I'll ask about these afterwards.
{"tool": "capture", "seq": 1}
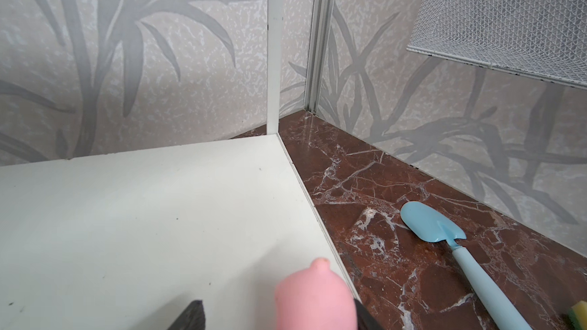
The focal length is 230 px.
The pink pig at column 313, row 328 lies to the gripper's right.
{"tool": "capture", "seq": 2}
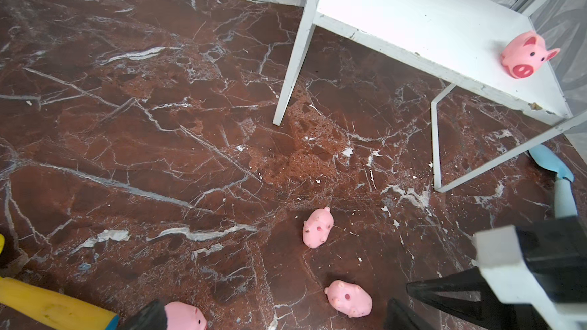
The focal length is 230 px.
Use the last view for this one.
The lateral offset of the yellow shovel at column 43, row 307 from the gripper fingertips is 200 mm to the left.
